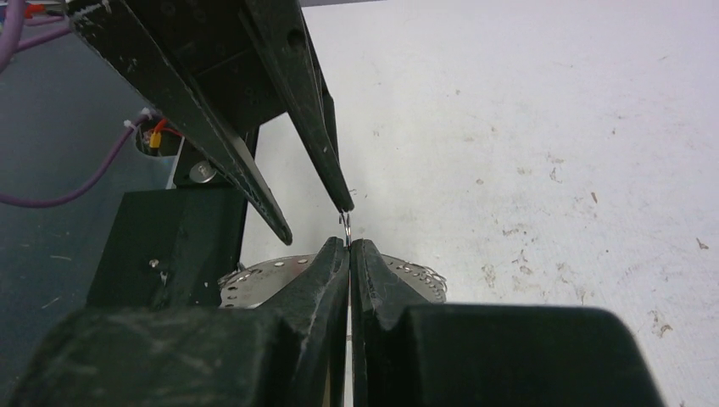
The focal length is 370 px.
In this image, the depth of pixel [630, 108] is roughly 42 cm.
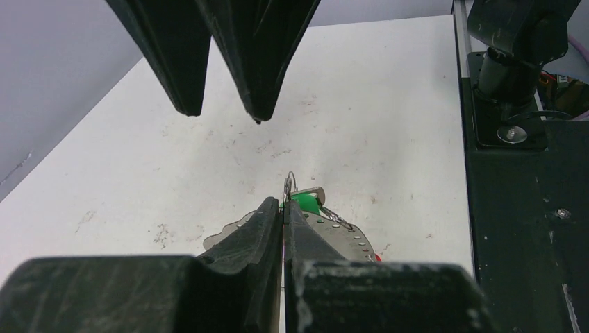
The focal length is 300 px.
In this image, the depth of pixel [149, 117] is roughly 56 cm.
